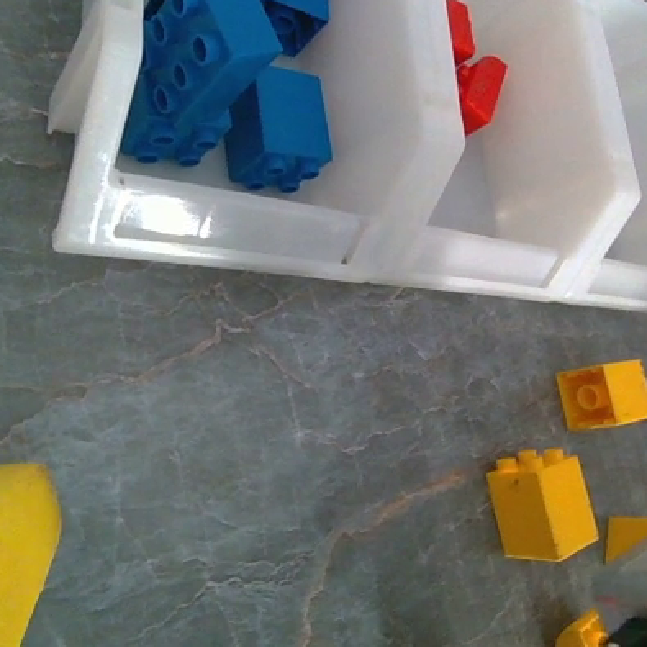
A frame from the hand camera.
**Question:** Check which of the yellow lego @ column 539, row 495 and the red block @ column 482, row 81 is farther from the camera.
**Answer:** The red block is deeper.

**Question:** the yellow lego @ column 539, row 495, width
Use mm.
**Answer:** It's about 43 millimeters across.

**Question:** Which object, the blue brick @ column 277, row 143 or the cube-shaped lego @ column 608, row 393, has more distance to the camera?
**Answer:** It's the cube-shaped lego.

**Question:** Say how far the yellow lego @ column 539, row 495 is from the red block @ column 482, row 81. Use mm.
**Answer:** Around 207 millimeters, point to point.

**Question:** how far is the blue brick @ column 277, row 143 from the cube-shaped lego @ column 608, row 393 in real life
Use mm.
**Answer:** I'd say 222 millimeters.

